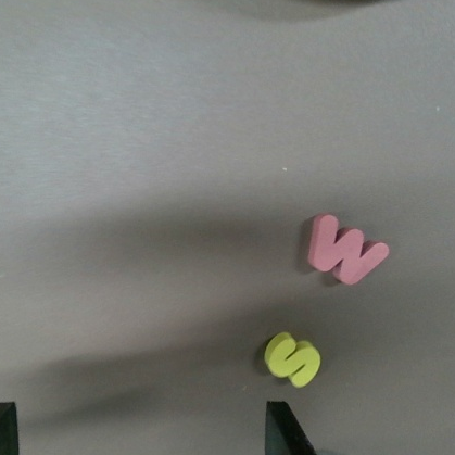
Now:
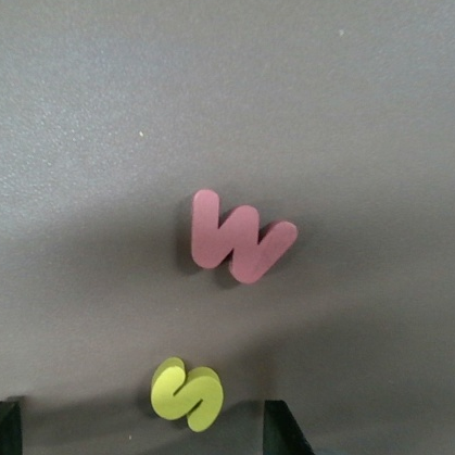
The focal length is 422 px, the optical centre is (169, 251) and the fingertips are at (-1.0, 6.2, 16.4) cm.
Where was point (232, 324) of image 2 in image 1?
[331, 312]
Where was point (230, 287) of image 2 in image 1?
[333, 284]
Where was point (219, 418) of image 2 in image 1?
[314, 379]
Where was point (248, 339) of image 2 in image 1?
[340, 324]
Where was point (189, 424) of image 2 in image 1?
[292, 380]
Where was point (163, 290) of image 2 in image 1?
[284, 283]
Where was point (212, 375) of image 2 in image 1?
[313, 347]
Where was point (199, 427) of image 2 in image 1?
[299, 383]
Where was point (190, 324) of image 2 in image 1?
[300, 309]
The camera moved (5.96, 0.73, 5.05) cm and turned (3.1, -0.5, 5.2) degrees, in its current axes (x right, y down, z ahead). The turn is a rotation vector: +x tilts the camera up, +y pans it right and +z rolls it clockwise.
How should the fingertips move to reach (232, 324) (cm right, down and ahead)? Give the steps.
In image 1: (331, 312)
Lens distortion: small
With the camera's turn undone = (331, 312) rotated by (-3.1, 0.5, -5.2) degrees = (343, 320)
Shift in x = 343 - 232 = 111 px
Pixels from centre = 343 - 169 = 174 px
Depth = (focal length × move right - pixels from centre × move ahead) / shift = (422 × 5.96 - 174 × 5.05) / 111 = (2515.12 - 878.7) / 111 = 1636.42 / 111 = 14.7 cm
Right of the camera = (x - centre x) × depth / focal length = (232 - 169) × 14.7 / 422 = 2.2 cm
Down from the camera = (y - centre y) × depth / focal length = (324 - 251) × 14.7 / 422 = 2.5 cm
Offset = (right, down, depth) - fingertips = (2.2, 2.5, 14.7) - (-1.0, 6.2, 16.4) = (3.2, -3.7, -1.7) cm
Between the fingers? no
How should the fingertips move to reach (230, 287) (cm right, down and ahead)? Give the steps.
In image 1: (333, 284)
Lens distortion: small
With the camera's turn undone = (333, 284) rotated by (-3.1, 0.5, -5.2) degrees = (341, 292)
Shift in x = 341 - 230 = 111 px
Pixels from centre = 341 - 169 = 172 px
Depth = (focal length × move right - pixels from centre × move ahead) / shift = (422 × 5.96 - 172 × 5.05) / 111 = (2515.12 - 868.6) / 111 = 1646.52 / 111 = 14.8 cm
Right of the camera = (x - centre x) × depth / focal length = (230 - 169) × 14.8 / 422 = 2.1 cm
Down from the camera = (y - centre y) × depth / focal length = (287 - 251) × 14.8 / 422 = 1.3 cm
Offset = (right, down, depth) - fingertips = (2.1, 1.3, 14.8) - (-1.0, 6.2, 16.4) = (3.1, -4.9, -1.6) cm
Between the fingers? no
